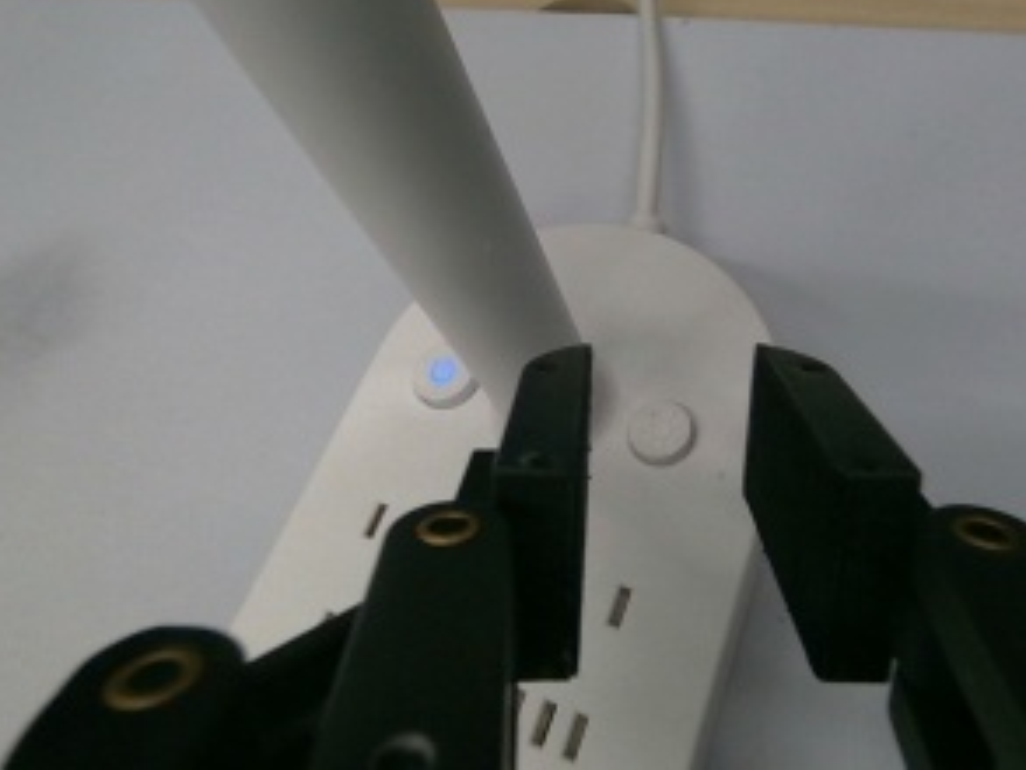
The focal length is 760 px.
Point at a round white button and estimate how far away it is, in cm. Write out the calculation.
Position in the image: (660, 432)
Opposite edges: (628, 434), (691, 434)
Apparent size = 691 - 628 = 63 px
Actual size ~ 1.3 cm
Distance from the camera = focal length * actual size / apparent size = 760 * 1.3 / 63 = 15.7 cm
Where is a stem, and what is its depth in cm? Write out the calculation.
Position in the image: (379, 124)
Opposite edges: (323, 173), (462, 68)
Apparent size = sqrt((462 - 323)**2 + (173 - 68)**2) = 174 px
Actual size ~ 2.1 cm
Distance from the camera = focal length * actual size / apparent size = 760 * 2.1 / 174 = 9.2 cm
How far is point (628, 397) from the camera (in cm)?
16.6
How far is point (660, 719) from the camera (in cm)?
13.5
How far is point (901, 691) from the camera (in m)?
0.071
